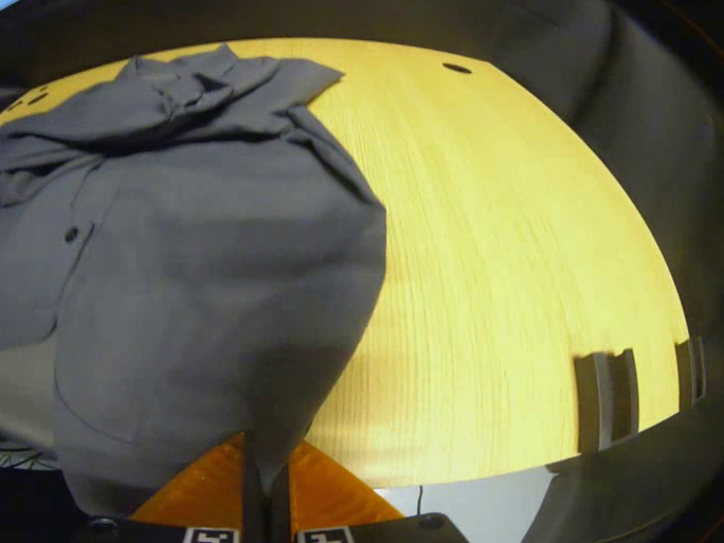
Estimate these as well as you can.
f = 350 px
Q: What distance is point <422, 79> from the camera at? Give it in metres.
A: 0.450
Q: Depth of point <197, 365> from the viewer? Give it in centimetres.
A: 15.2
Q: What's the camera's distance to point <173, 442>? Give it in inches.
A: 4.9
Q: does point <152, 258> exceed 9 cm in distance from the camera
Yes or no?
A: yes
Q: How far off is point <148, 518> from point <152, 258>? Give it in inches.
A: 7.2
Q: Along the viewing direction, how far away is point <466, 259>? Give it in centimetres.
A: 23.6
